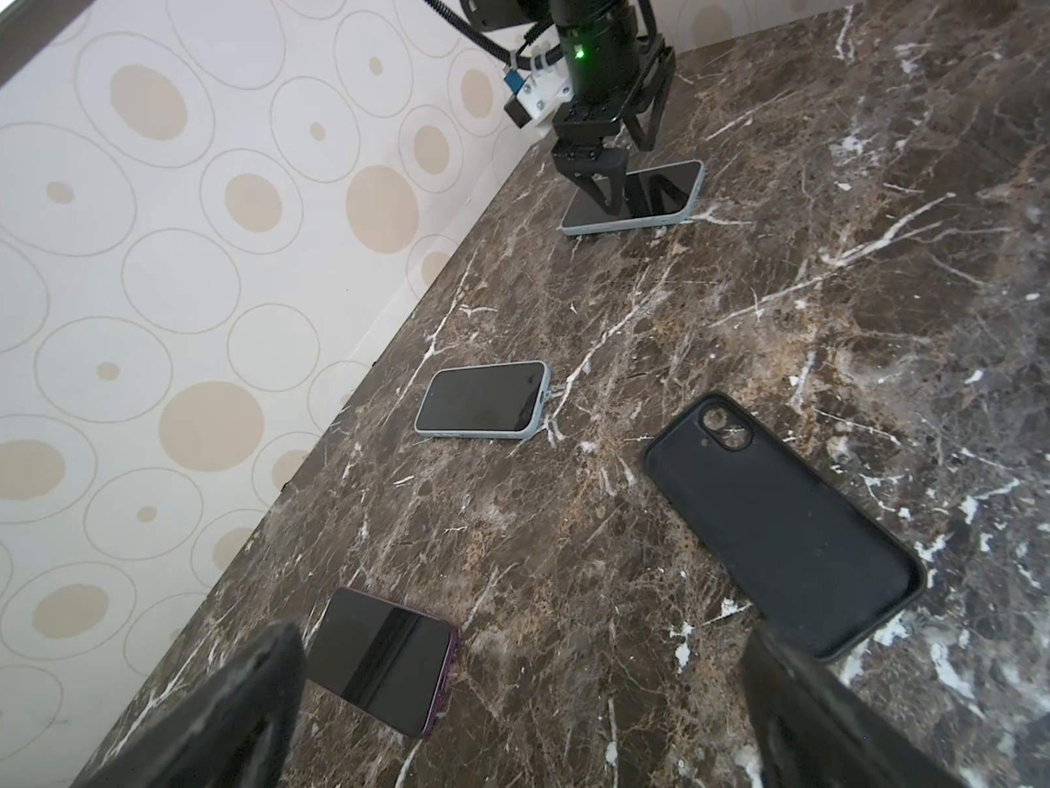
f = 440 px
in the frame, does the grey-edged phone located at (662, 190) sit left or right of the black phone case located at (824, 570)?
=> left
For the black phone case located at (824, 570) to reach the grey-edged phone, which depth direction relative to the camera is needed: farther or closer?
=> farther
The grey-edged phone is the goal: which vertical direction on screen gets the black phone case located at (824, 570) there?
=> up
Does the black phone case located at (824, 570) have a width above 40 mm?
=> yes
